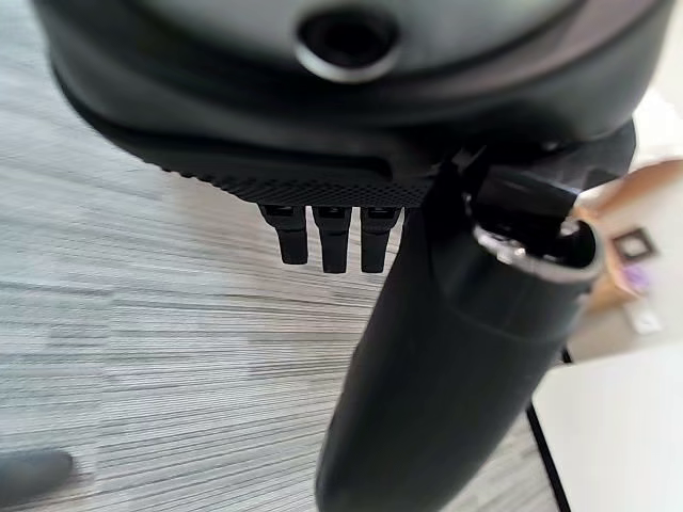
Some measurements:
Estimate the camera's range to the surface at (x=196, y=285).
Answer:
approx. 25.6 inches
Estimate the camera's range to the surface at (x=394, y=462).
Answer:
approx. 2.8 inches
Estimate the camera's range to the surface at (x=168, y=326).
Answer:
approx. 23.2 inches
